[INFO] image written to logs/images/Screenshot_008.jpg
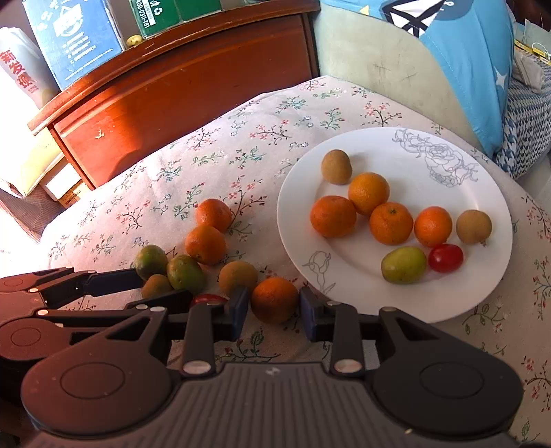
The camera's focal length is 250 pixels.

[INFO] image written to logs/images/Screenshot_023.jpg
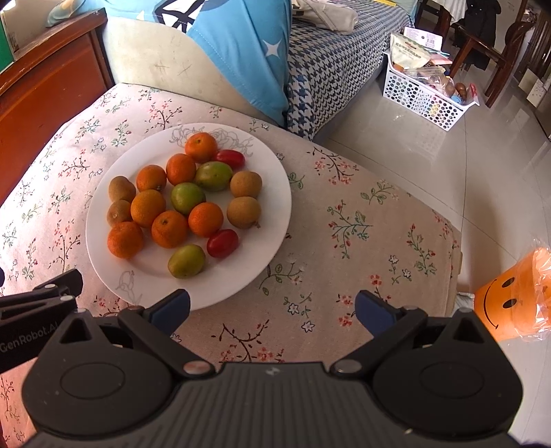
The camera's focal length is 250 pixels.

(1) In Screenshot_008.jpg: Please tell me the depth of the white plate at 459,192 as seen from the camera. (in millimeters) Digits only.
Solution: 181
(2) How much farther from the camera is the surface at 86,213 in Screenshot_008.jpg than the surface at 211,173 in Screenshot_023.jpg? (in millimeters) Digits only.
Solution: 94
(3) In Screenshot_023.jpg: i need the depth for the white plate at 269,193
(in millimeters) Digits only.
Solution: 230
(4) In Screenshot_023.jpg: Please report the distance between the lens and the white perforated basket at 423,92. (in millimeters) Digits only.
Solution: 790
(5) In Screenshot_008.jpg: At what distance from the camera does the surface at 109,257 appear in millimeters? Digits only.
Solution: 242
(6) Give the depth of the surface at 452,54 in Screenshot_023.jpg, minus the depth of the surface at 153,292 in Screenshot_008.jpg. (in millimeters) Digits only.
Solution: 965
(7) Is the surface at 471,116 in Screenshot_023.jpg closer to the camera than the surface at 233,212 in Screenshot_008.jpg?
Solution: No
